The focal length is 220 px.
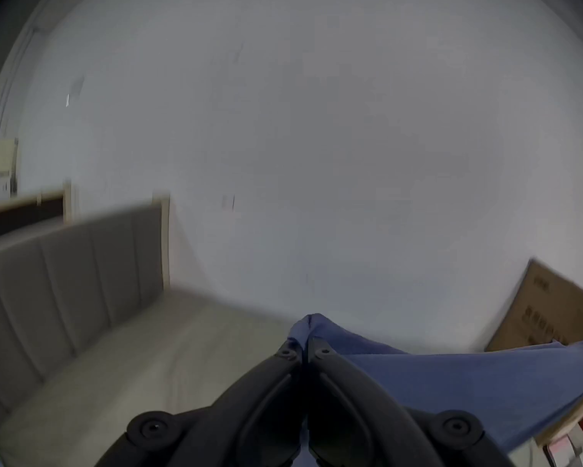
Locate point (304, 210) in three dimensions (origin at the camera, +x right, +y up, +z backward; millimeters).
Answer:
(41, 74, -697)

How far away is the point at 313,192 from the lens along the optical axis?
26.79 inches

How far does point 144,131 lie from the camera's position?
29.19 inches

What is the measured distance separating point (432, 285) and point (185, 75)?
4.086 feet

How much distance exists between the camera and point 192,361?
49.5cm

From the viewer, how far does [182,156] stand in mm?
733

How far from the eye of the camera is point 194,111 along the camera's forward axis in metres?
0.69

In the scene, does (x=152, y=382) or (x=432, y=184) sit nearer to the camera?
(x=152, y=382)

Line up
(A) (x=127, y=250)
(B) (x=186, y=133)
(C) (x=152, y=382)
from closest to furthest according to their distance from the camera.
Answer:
1. (C) (x=152, y=382)
2. (A) (x=127, y=250)
3. (B) (x=186, y=133)

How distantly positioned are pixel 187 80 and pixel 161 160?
1.113ft

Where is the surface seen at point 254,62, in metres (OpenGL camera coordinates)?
(-0.137, 0.609, -0.619)

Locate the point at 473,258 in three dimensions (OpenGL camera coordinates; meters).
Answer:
(0.671, -0.080, -0.615)

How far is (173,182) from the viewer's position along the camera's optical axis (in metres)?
0.76

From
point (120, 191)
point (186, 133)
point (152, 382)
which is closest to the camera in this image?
point (152, 382)

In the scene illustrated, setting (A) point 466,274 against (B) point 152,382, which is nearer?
(B) point 152,382

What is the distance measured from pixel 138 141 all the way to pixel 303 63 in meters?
0.74

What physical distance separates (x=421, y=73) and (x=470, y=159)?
341mm

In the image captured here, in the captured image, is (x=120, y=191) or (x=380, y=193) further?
(x=120, y=191)

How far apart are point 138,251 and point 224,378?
50.4 cm

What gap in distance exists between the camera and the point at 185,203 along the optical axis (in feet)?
2.52

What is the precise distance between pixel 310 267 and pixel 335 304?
169mm

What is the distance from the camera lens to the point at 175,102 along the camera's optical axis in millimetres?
694

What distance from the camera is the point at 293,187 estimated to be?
0.69 metres
